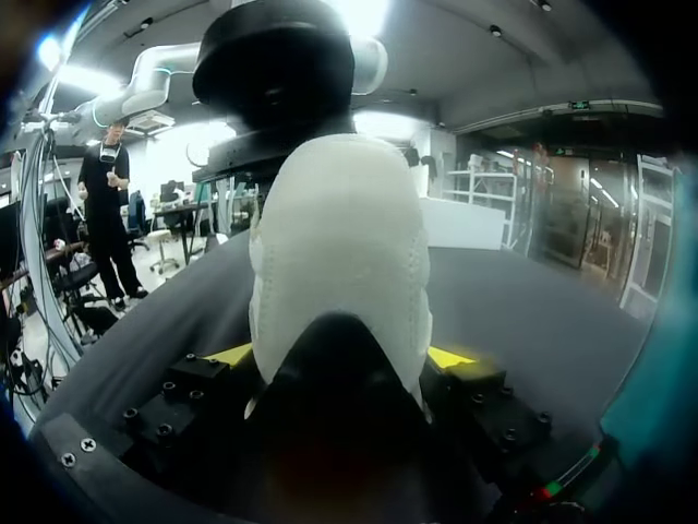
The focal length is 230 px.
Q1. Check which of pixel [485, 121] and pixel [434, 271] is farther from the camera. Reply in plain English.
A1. Seen from the camera, of pixel [485, 121] and pixel [434, 271] the further one is pixel [485, 121].

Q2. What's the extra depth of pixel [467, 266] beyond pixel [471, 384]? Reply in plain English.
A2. The range offset of pixel [467, 266] beyond pixel [471, 384] is 10.8 inches.

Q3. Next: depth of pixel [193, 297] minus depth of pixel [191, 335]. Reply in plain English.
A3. The camera's distance to pixel [193, 297] is greater than its distance to pixel [191, 335] by 2.3 inches.

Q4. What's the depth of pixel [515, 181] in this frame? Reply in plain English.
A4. The camera is separated from pixel [515, 181] by 100.1 inches.

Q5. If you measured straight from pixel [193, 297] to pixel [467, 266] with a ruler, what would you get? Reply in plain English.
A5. Pixel [193, 297] and pixel [467, 266] sit about 15.2 inches from each other.

